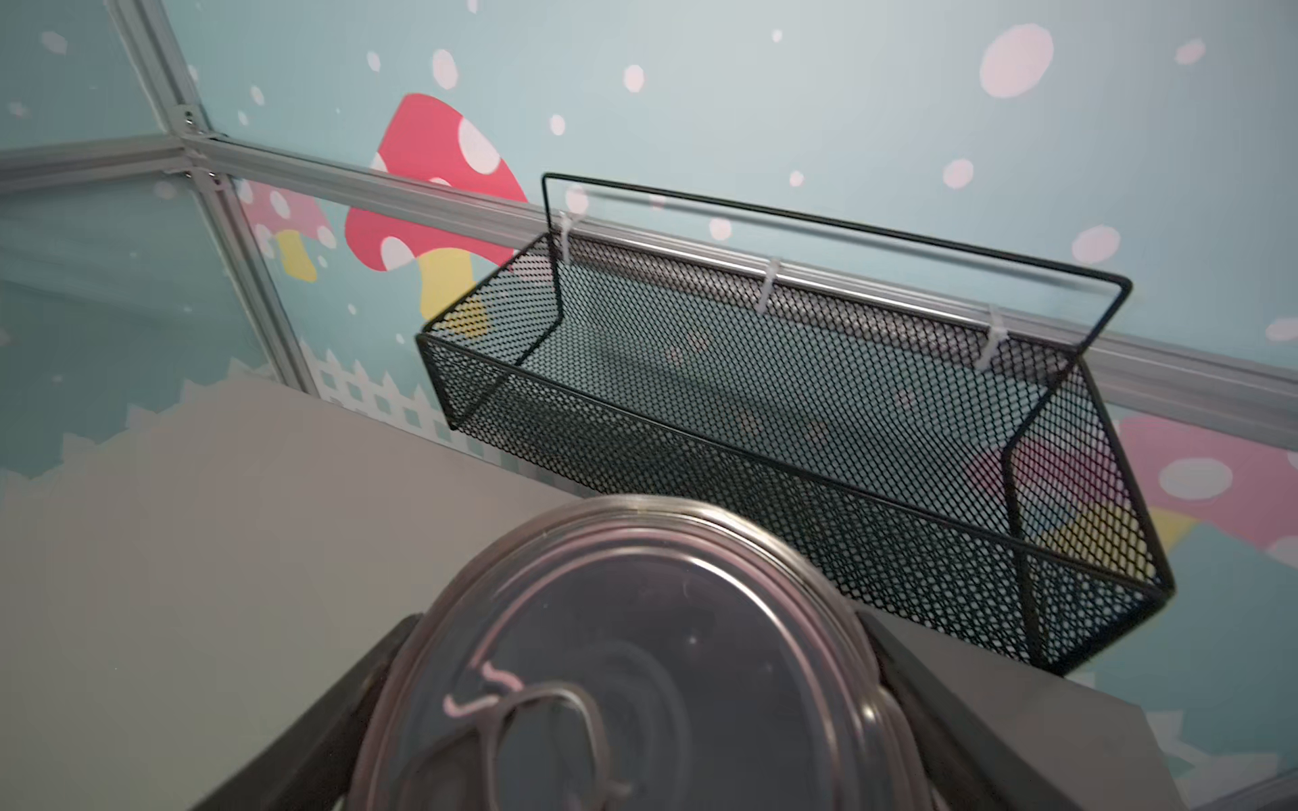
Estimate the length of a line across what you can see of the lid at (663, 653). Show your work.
Actual size: about 8.1 cm
Opposite edges: (401, 653), (871, 653)
Size in pixels = 871 - 401 = 470 px
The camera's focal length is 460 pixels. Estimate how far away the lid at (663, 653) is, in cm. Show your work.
Depth = focal length * actual size / size in pixels = 460 * 8.1 / 470 = 7.9 cm
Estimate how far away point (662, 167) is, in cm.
35.5
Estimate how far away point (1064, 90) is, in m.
0.243
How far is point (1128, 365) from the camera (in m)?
0.260
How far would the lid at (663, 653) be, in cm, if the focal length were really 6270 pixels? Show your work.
Depth = focal length * actual size / size in pixels = 6270 * 8.1 / 470 = 108.1 cm
